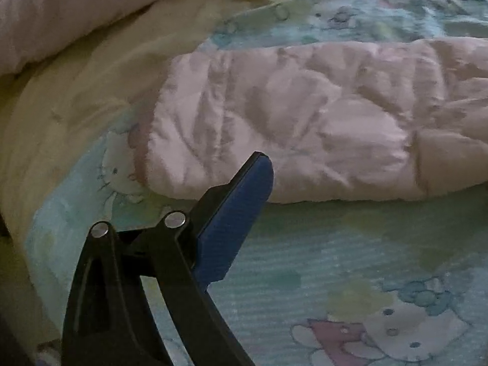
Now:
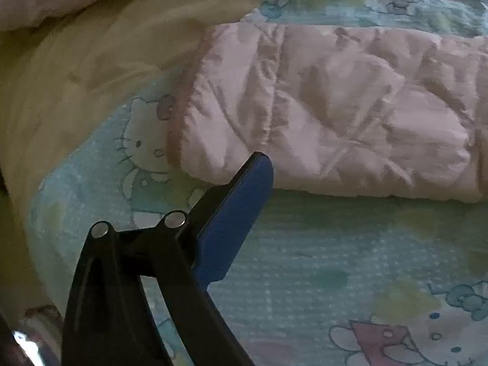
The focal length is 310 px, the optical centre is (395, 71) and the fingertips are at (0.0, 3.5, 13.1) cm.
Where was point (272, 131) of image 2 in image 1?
[222, 148]
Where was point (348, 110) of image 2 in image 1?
[288, 123]
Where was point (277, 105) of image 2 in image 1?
[225, 124]
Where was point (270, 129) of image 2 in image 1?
[220, 146]
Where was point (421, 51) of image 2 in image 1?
[357, 61]
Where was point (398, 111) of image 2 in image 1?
[334, 120]
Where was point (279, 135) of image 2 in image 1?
[227, 151]
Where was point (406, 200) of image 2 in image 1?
[349, 203]
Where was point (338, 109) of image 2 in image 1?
[278, 123]
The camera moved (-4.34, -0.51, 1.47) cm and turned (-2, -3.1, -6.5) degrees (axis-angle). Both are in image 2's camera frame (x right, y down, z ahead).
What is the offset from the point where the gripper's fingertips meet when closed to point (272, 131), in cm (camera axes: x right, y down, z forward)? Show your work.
Same point in image 1: (222, 148)
Lens distortion: too large to triangulate
Estimated depth ~ 21.0 cm
Right of the camera ~ -9.0 cm
Down from the camera ~ 4.3 cm
Offset = (right, down, depth) - fingertips = (-9.0, 4.3, 21.0) - (0.0, 3.5, 13.1) = (-9.0, 0.8, 7.9) cm
Between the fingers? no
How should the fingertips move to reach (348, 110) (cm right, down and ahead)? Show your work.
Same point in image 1: (288, 123)
Lens distortion: too large to triangulate
Estimated depth ~ 23.5 cm
Right of the camera = (x - centre x) * depth / focal length = (348 - 395) * 23.5 / 310 = -3.6 cm
Down from the camera = (y - centre y) * depth / focal length = (110 - 71) * 23.5 / 310 = 3.0 cm
Offset = (right, down, depth) - fingertips = (-3.6, 3.0, 23.5) - (0.0, 3.5, 13.1) = (-3.6, -0.5, 10.4) cm
Between the fingers? no
